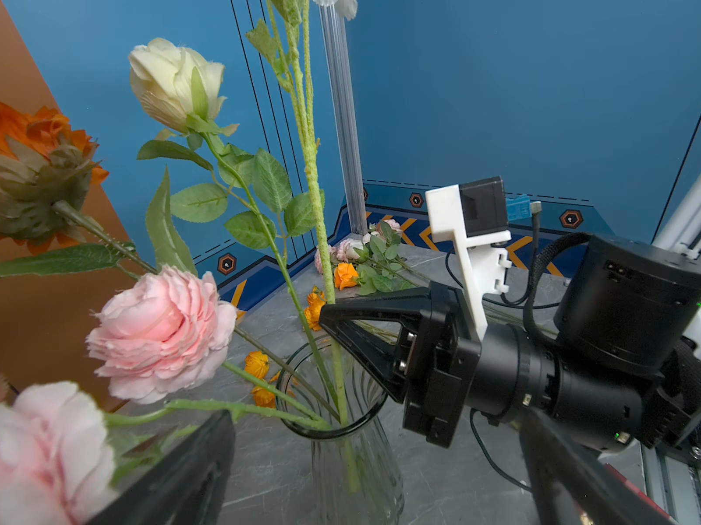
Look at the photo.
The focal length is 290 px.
Q1. From the camera's view, to which side is the gripper displaced from the white rose near x=162, y=62, right or left? Format: JSON
A1. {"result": "right"}

Q2. Which side of the orange flower near x=30, y=165, right or left from the camera's view, is farther from the vase near x=358, y=484 for a hand to reach in? Format: JSON
A2. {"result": "left"}

Q3. If the gripper were lined up over the vase near x=358, y=484 but meant to reach the white rose near x=162, y=62, which way should it shift in the image, left or right? Format: JSON
A3. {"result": "left"}

Q4. Suppose you list the objects from nearest to farthest relative to the camera. Is the vase near x=358, y=484 listed earlier than the orange flower near x=30, y=165? Format: JSON
A4. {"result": "no"}

